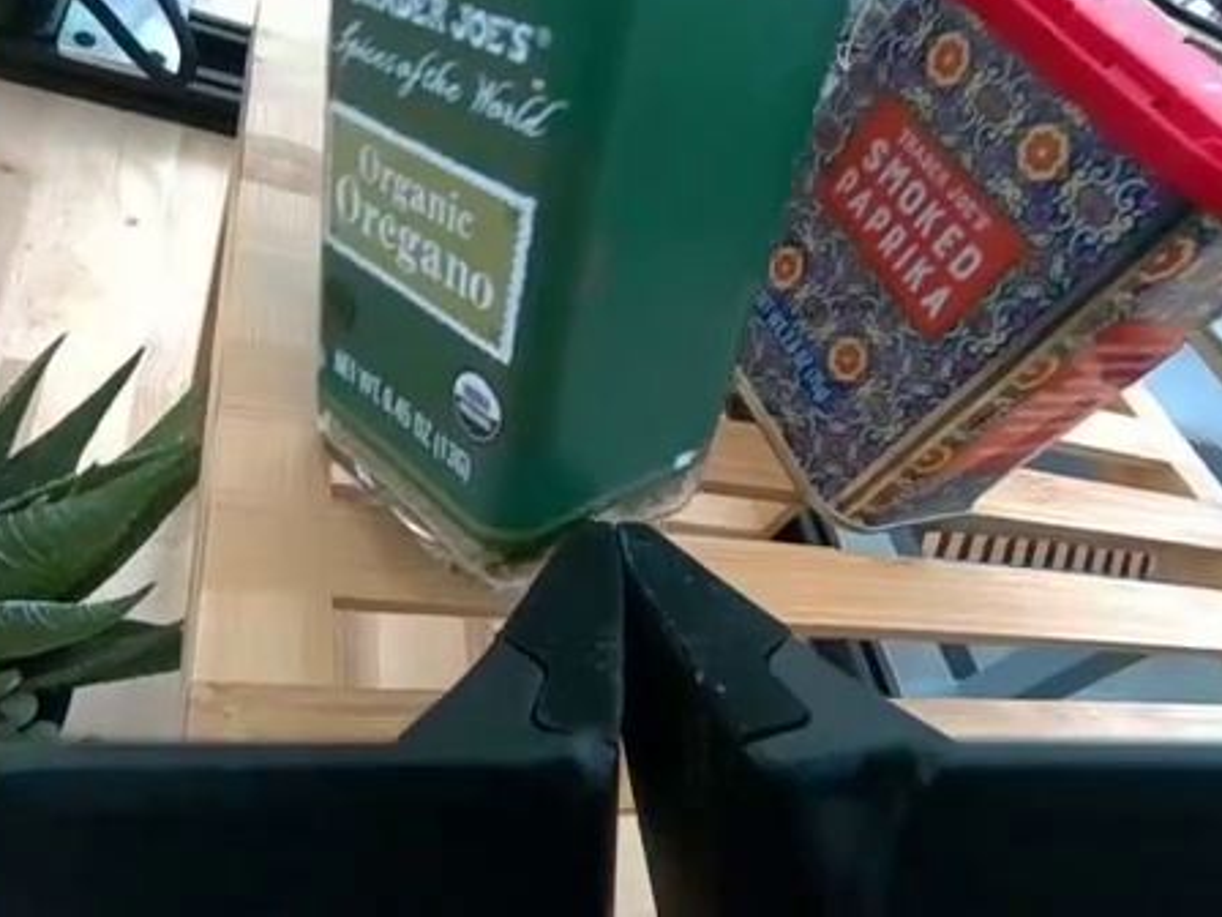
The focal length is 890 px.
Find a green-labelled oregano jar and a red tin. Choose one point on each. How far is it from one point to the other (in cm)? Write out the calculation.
Green-labelled oregano jar: pixel (525, 236), depth ~ 8.9 cm
Red tin: pixel (994, 236), depth ~ 13.1 cm
Difference in the image plane ~ 7.0 cm
Depth difference = 13.1 - 8.9 = 4.2 cm
Total distance = sqrt(difference in the image plane**2 + depth difference**2) = sqrt(7.0**2 + 4.2**2) = 8.2 cm
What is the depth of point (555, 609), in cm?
8.0
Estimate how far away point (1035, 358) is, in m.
0.13
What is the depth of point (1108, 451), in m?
0.22
